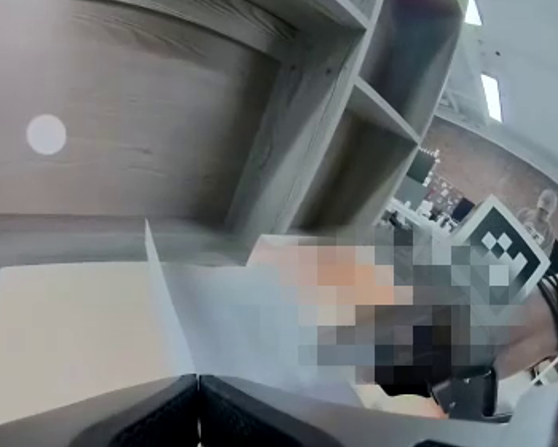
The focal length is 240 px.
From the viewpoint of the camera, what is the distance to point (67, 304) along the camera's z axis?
0.143 metres

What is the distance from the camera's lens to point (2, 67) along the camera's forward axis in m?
0.126

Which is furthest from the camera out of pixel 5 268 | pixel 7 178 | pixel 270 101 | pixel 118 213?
pixel 270 101

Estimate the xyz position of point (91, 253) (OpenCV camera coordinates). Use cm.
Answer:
(-21.1, 3.0, 21.7)

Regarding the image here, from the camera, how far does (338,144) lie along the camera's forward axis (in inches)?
20.77

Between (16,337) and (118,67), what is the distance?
0.993 ft

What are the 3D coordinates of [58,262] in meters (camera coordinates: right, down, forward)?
(-0.226, 0.036, 0.178)

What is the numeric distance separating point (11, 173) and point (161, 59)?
0.786 feet

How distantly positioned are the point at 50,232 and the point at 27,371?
0.635 feet

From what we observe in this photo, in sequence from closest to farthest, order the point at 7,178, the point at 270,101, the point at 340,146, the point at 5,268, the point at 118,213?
the point at 5,268, the point at 7,178, the point at 118,213, the point at 270,101, the point at 340,146

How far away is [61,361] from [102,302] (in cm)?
6.7

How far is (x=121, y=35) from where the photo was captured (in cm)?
20.3

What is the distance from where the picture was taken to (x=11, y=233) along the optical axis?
0.555 ft

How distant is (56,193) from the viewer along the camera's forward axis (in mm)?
230

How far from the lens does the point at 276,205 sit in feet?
1.155

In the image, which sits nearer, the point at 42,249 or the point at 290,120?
the point at 42,249

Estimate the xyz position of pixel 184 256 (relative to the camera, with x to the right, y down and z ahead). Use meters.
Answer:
(-0.122, 0.042, 0.296)

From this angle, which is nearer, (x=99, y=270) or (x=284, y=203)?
(x=99, y=270)

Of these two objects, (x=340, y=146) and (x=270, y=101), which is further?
(x=340, y=146)

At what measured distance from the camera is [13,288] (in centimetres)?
11.9

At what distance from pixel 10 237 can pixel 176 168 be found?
0.807 feet

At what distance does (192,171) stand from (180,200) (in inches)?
2.01

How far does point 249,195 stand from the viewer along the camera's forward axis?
396 millimetres
